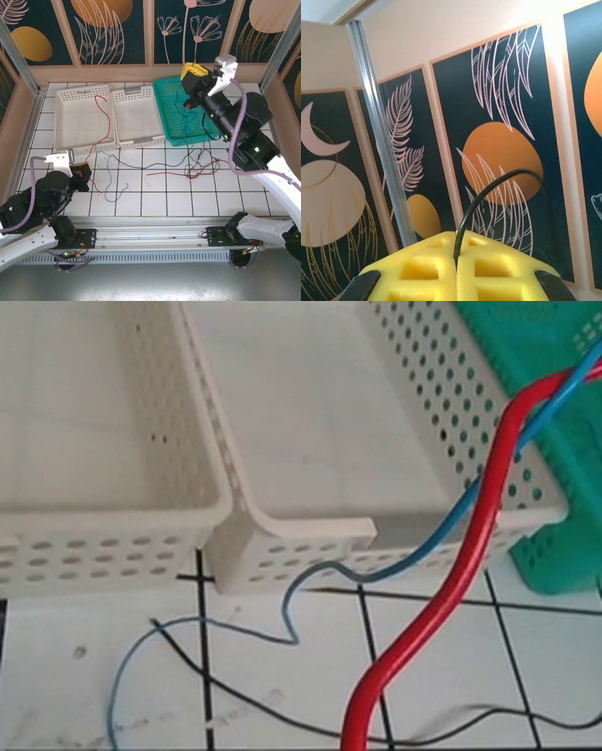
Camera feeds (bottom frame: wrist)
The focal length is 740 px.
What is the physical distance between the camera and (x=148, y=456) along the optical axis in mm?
440

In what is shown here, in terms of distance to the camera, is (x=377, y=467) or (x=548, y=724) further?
(x=377, y=467)

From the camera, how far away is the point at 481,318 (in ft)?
1.60

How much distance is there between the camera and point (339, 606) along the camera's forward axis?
1.432 ft

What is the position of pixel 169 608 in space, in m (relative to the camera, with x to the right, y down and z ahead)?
(-0.070, 0.044, 0.395)

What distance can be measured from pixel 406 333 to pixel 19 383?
0.28 m

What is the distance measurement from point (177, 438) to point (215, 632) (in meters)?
0.11

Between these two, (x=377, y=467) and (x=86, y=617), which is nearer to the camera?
(x=86, y=617)

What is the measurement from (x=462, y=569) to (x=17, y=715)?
296 mm

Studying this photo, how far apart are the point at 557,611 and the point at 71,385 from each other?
35.0 cm

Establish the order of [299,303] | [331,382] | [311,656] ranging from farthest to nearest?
[299,303]
[331,382]
[311,656]

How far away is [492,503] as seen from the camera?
9.1 centimetres

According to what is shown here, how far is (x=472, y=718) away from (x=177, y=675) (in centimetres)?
17.3

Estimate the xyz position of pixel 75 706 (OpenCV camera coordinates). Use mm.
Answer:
(-105, 85, 347)

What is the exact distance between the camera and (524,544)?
0.49 m

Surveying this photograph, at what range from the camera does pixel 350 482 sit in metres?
0.50

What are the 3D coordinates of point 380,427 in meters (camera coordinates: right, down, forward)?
(0.058, -0.072, 0.542)

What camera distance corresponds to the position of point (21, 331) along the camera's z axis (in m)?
0.47

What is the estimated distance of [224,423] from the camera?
373 mm

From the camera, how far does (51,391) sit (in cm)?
45.0

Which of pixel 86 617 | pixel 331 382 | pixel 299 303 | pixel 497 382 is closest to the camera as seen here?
pixel 86 617

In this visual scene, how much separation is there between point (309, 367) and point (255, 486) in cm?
13.4

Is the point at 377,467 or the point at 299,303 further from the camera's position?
the point at 299,303
